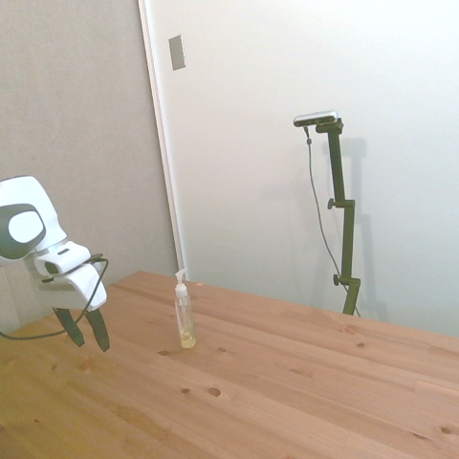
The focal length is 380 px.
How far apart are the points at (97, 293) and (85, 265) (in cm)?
5.2
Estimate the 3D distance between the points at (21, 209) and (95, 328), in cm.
24.8
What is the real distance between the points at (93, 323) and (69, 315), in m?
0.099
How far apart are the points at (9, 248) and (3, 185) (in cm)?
12.1
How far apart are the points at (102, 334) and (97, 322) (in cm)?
2.8
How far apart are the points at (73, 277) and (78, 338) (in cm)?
19.8
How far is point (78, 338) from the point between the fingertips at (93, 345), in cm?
4.2
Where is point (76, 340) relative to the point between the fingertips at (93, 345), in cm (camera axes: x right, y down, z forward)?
-3.8, -0.4, 1.9
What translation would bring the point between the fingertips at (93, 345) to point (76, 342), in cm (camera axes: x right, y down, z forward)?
-3.9, -0.1, 1.7
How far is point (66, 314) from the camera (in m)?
0.754
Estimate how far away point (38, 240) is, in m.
0.628
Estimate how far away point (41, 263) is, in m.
0.649
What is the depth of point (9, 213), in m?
0.580
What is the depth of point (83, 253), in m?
0.656
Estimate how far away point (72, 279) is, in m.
0.633
